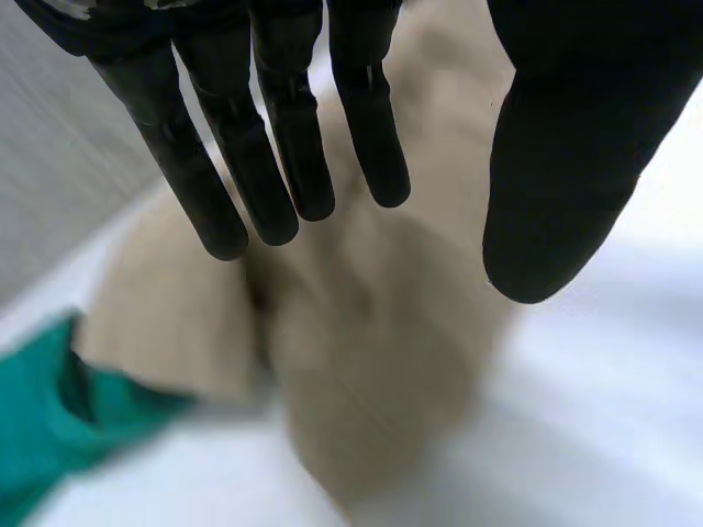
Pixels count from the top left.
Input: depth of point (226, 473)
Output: 290 mm
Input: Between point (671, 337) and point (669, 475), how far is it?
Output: 71 mm
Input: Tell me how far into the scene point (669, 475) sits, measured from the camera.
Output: 194 mm
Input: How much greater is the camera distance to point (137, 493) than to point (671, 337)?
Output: 75 mm
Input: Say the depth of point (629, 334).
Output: 236 mm
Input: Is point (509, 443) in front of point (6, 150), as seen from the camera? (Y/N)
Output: Y
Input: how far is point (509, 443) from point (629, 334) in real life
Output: 90 mm
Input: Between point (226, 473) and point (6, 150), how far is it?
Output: 607 mm
